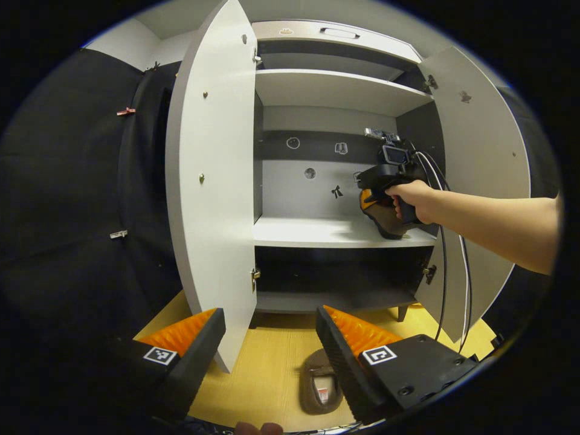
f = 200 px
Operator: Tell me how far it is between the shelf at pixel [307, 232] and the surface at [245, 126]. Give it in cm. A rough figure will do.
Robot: 30
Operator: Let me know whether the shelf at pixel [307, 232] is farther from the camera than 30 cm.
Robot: Yes.
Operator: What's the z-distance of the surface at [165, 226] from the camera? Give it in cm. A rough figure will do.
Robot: 80
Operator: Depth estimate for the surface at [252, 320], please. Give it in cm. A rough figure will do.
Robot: 47
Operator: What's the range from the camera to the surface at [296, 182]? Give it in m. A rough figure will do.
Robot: 0.64
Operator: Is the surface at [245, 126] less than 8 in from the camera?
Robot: No.
